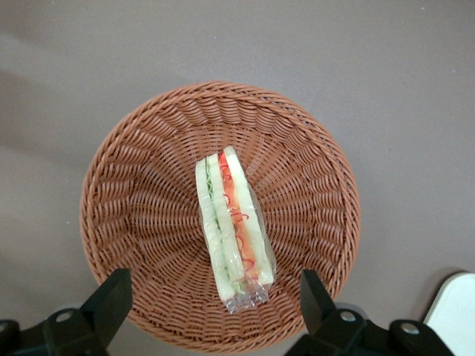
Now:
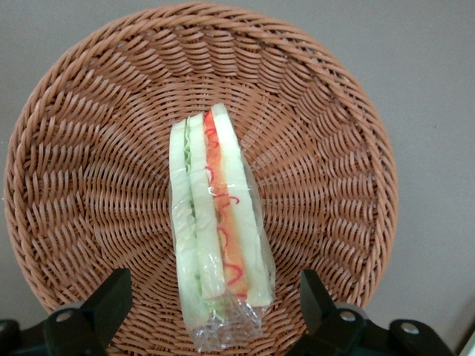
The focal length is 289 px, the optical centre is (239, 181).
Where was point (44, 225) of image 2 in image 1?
[106, 241]
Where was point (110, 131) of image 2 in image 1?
[148, 168]
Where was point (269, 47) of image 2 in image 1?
[262, 107]
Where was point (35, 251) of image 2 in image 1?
[102, 260]
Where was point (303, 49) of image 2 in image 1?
[287, 108]
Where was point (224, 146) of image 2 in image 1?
[235, 179]
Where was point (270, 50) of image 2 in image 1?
[263, 109]
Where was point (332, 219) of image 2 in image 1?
[317, 224]
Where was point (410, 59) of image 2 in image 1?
[367, 102]
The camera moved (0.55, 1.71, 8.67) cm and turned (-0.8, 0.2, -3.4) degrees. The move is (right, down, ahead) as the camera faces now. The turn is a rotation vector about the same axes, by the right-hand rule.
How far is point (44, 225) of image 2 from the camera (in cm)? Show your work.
Match in image 1: (106, 241)
Lens distortion: small
Without the rotation = (106, 241) rotated by (0.8, -0.2, 3.4) degrees = (102, 229)
Parallax in x = 102 − 44 = 58 px
Pixels from centre = 102 − 239 = -137 px
Depth = (focal length × move right − pixels from centre × move ahead) / parallax = (289 × 0.55 − (-137) × 8.67) / 58 = (158.95 − (-1187.79)) / 58 = 1346.74 / 58 = 23.2 cm
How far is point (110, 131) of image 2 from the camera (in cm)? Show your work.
Match in image 1: (148, 168)
Lens distortion: small
Without the rotation = (148, 168) rotated by (0.8, -0.2, 3.4) degrees = (148, 159)
Parallax in x = 148 − 110 = 38 px
Pixels from centre = 148 − 239 = -91 px
Depth = (focal length × move right − pixels from centre × move ahead) / parallax = (289 × 0.55 − (-91) × 8.67) / 38 = (158.95 − (-788.97)) / 38 = 947.92 / 38 = 24.9 cm
